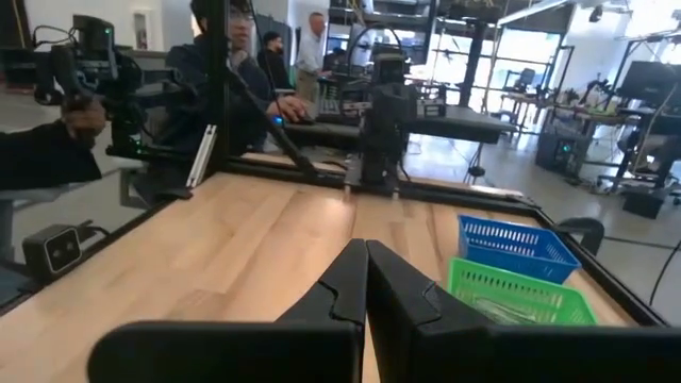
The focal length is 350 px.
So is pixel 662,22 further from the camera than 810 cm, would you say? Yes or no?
no
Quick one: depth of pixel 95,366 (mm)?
approximately 35 mm
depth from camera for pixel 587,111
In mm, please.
approximately 3826 mm
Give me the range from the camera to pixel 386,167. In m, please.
approximately 0.769 m
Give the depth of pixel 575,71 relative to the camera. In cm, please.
approximately 406.2 cm
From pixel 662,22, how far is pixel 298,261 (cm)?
approximately 516.2 cm
